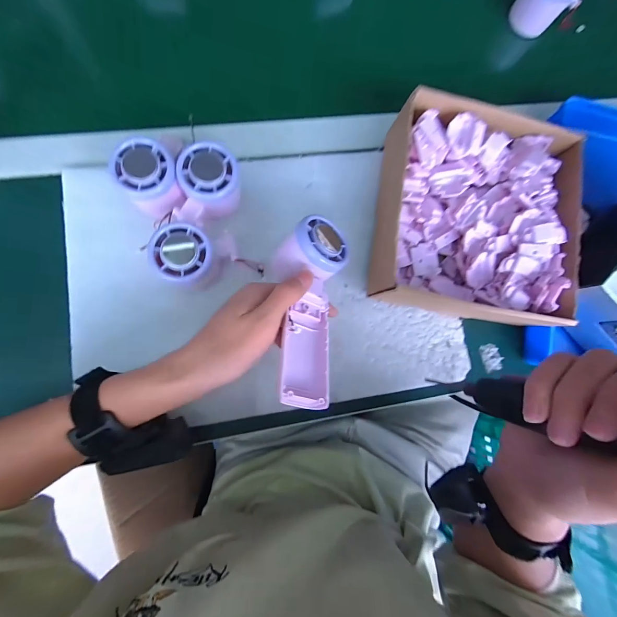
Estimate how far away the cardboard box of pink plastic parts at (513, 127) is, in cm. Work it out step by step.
Opposite edges: (471, 98), (471, 319)
Physical size: about 23.5 cm
Size in pixels = 319 - 98 = 221 px
Focal length: about 320 px
Depth = focal length * physical size / size in pixels = 320 * 23.5 / 221 = 34.0 cm
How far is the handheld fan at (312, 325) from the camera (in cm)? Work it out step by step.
Opposite edges: (316, 215), (292, 406)
Physical size: about 16.4 cm
Size in pixels = sqrt((316 - 292)^2 + (406 - 215)^2) = 193 px
Depth = focal length * physical size / size in pixels = 320 * 16.4 / 193 = 27.2 cm
